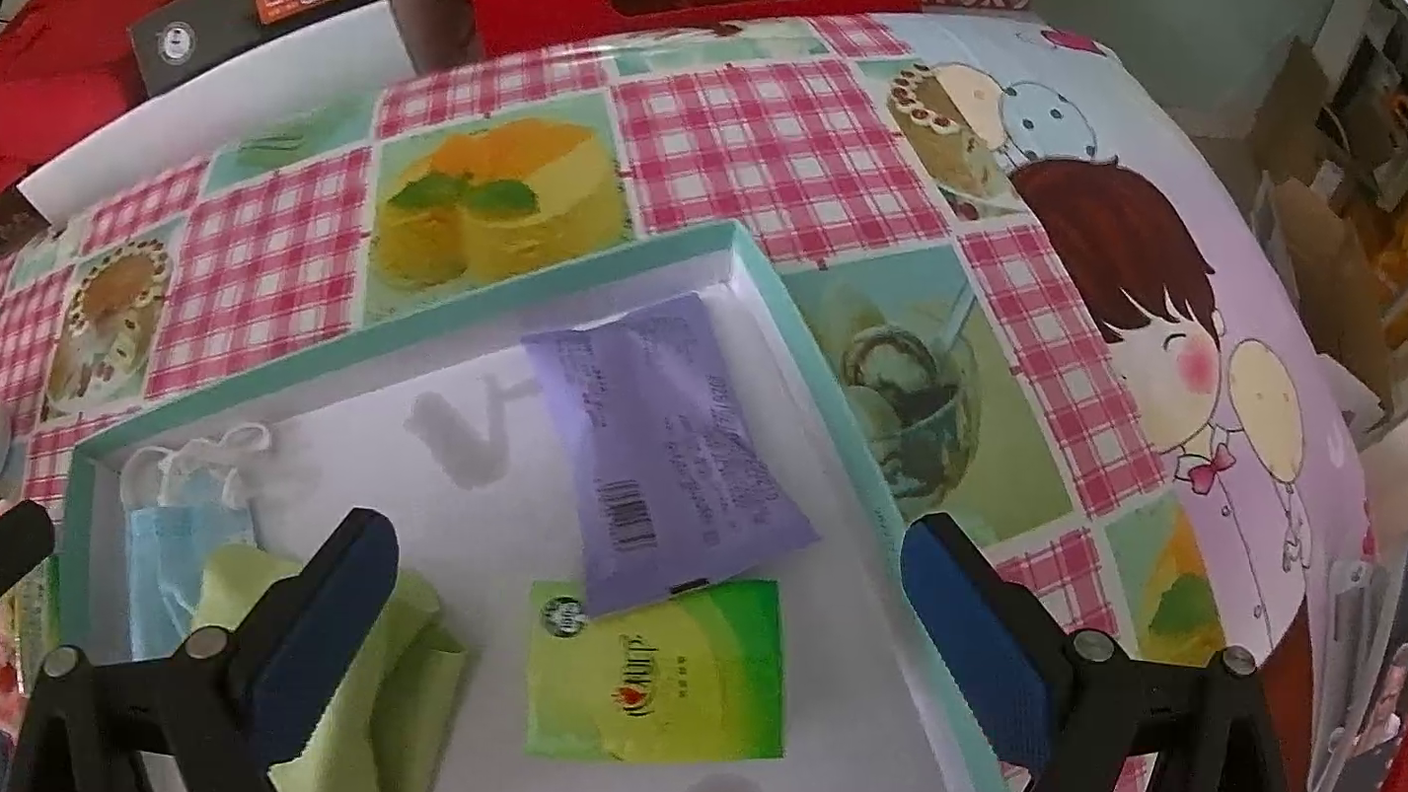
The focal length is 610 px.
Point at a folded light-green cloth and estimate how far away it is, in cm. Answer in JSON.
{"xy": [382, 717], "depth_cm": 13.4}
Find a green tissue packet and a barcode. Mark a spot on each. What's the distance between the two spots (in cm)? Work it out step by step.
Green tissue packet: at (657, 678), depth: about 12.6 cm
Barcode: at (629, 516), depth: about 14.8 cm
Offset across the image: about 3.5 cm
Depth offset = 14.8 - 12.6 = 2.2 cm
Total distance = sqrt(offset across the image^2 + depth offset^2) = sqrt(3.5^2 + 2.2^2) = 4.1 cm
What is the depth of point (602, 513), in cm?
14.8
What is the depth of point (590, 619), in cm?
13.5
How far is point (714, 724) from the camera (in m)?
0.12
